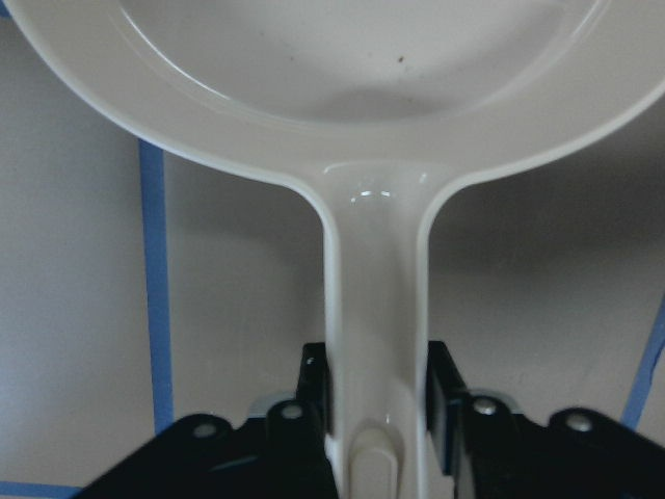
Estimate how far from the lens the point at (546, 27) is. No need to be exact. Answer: The point at (546, 27) sits about 18 cm away.
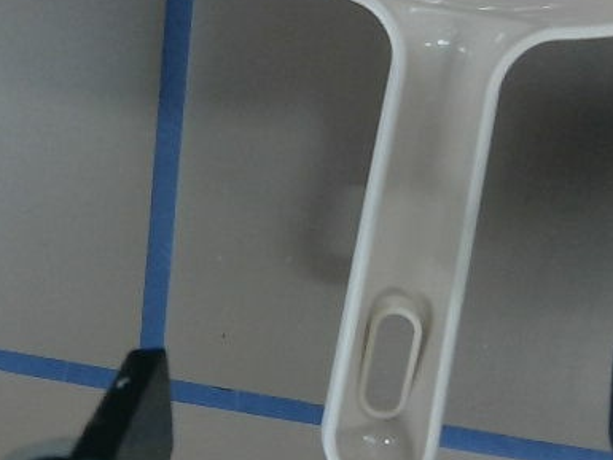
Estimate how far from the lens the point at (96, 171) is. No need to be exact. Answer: The point at (96, 171) sits about 29 cm away.
